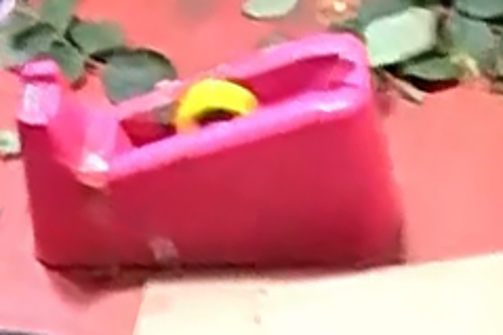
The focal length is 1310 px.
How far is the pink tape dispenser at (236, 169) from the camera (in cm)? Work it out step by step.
Edge pixels: (25, 183), (386, 146)
True size ~ 20.0 cm
Size in pixels = sqrt((386 - 25)**2 + (183 - 146)**2) = 363 px
Depth = focal length * true size / size in pixels = 1310 * 20.0 / 363 = 72.2 cm
